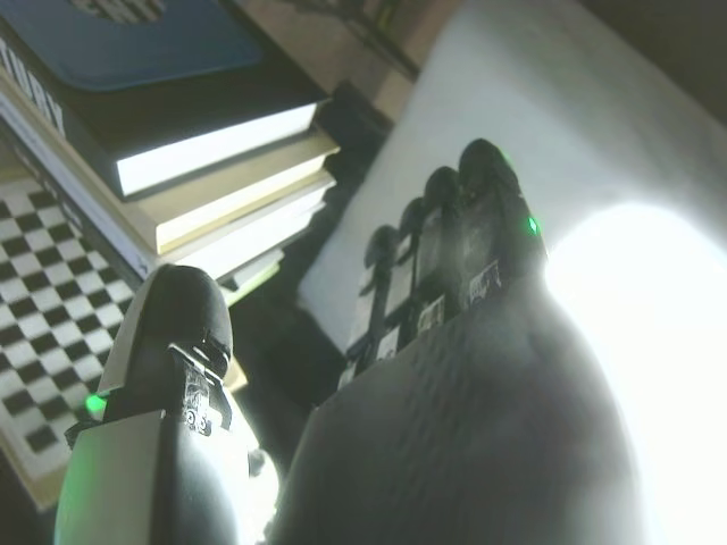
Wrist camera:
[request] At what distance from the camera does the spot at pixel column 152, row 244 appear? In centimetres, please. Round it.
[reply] Maybe 23 centimetres.
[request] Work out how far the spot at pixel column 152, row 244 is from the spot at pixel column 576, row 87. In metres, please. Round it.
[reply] Roughly 0.33 metres in a straight line.
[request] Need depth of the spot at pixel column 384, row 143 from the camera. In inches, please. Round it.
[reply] The spot at pixel column 384, row 143 sits about 16 inches away.
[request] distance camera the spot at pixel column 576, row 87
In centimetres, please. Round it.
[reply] 29 centimetres.
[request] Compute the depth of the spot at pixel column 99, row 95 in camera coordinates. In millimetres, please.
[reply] Roughly 198 millimetres.
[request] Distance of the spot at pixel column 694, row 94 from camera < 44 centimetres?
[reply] Yes
